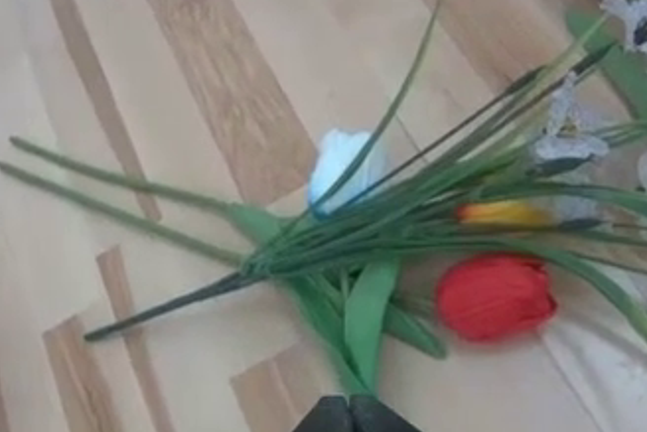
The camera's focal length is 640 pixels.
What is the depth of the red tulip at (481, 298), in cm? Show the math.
Real span ≈ 4.5 cm
Edges: (436, 310), (549, 282)
Span in pixels = √((549 - 436)² + (310 - 282)²) = 116 px
Distance from the camera = focal length · real span / span in pixels = 640 · 4.5 / 116 = 24.8 cm
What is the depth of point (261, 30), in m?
0.372
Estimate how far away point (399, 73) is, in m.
0.336
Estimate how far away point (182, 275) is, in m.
0.336
